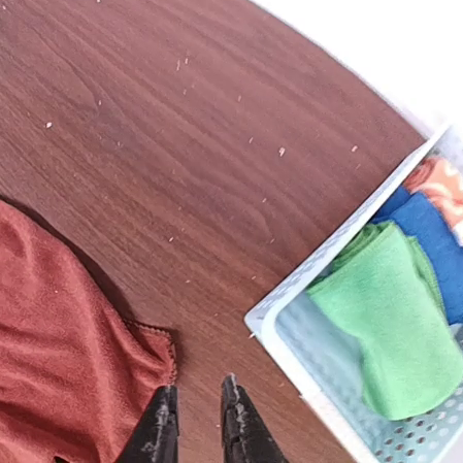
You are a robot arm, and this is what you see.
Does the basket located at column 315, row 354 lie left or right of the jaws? Right, as far as I can tell.
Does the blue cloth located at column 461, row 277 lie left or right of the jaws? Right, as far as I can tell.
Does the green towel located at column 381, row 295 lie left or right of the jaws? Right, as far as I can tell.
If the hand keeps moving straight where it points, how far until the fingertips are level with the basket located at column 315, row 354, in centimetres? 14.4 cm ahead.
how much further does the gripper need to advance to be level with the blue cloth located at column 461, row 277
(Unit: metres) 0.146 m.
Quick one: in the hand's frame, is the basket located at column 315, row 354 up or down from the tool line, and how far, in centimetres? The up/down move of the end effector in its own frame that lines it up with the basket located at column 315, row 354 is 13.8 cm down.
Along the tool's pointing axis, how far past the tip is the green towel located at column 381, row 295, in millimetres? 125 mm forward.
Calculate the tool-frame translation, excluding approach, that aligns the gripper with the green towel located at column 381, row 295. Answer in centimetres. It's 13.6 cm right and 6.1 cm down in the gripper's frame.
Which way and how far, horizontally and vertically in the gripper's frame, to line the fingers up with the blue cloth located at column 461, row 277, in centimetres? The in-plane displacement from the gripper axis to the blue cloth located at column 461, row 277 amounts to 24.2 cm right and 6.8 cm down.
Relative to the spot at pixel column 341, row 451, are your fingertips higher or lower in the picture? The fingertips are higher in the picture.
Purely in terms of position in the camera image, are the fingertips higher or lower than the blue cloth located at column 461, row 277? The fingertips are lower in the camera image.
